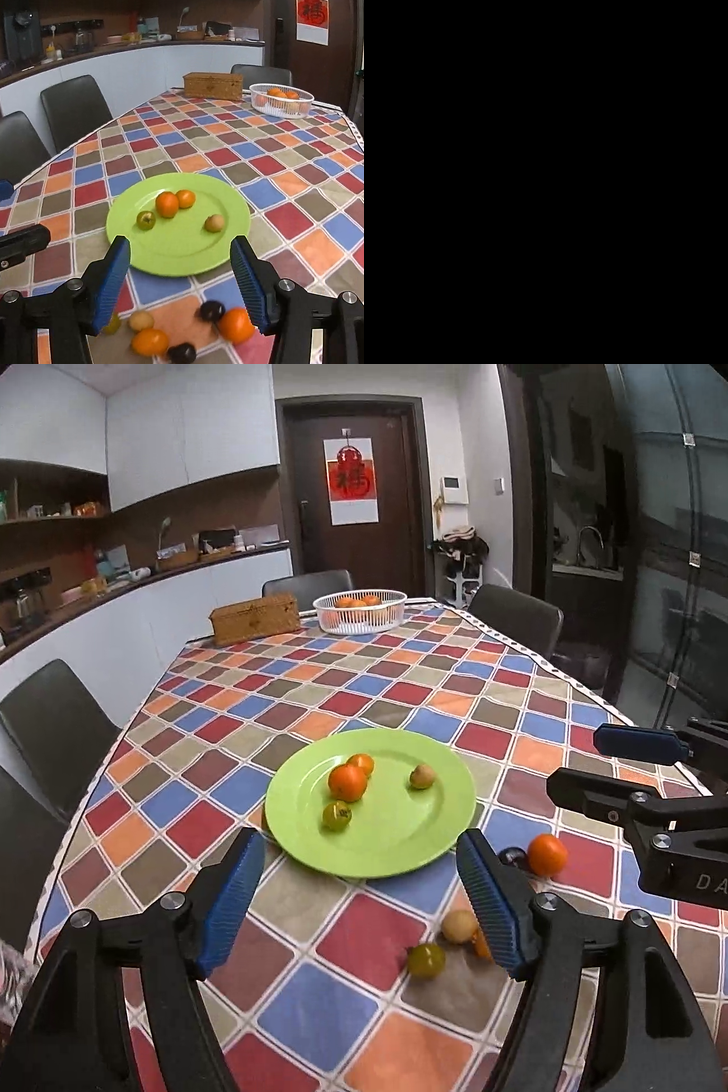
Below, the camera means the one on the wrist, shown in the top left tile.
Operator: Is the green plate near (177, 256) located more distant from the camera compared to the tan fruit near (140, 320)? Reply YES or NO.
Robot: YES
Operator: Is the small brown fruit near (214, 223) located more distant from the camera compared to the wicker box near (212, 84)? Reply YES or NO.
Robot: NO
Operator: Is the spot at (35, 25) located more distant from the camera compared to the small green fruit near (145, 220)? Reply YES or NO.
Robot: YES
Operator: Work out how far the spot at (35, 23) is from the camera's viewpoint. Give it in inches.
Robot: Roughly 38.7in
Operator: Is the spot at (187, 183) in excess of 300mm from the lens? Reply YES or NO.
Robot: YES
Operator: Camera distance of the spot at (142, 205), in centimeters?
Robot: Roughly 38.7cm
